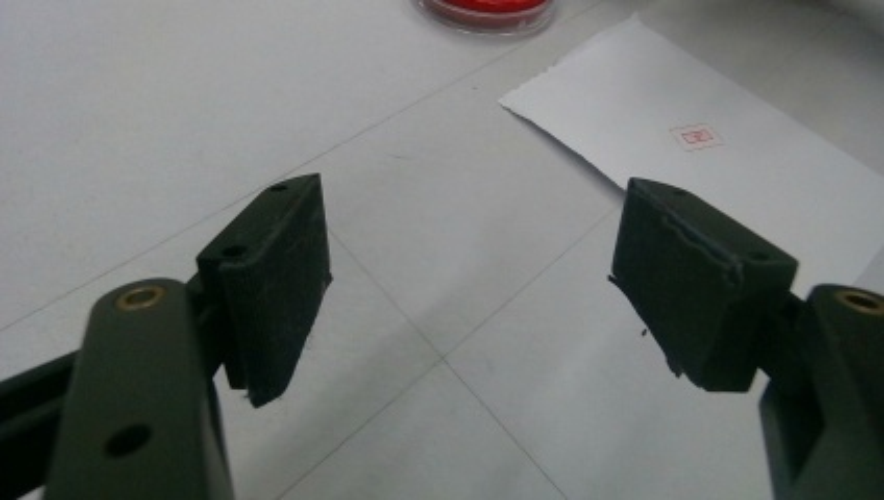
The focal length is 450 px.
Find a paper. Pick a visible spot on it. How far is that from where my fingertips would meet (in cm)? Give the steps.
Where the fingertips would meet: at (462, 230), depth ≈ 10.8 cm
Paper: at (730, 146), depth ≈ 19.9 cm
Forward = object depth - fingertip depth = 19.9 - 10.8 = 9.1 cm
Right of the fingertips ≈ 12.3 cm
Down from the fingertips ≈ -4.1 cm
Total distance = √(forward² + right² + down²) = √(9.1² + 12.3² + (-4.1)²) = 15.8 cm
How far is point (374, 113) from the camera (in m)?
0.193
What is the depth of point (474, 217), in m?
0.170
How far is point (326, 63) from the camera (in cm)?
20.7
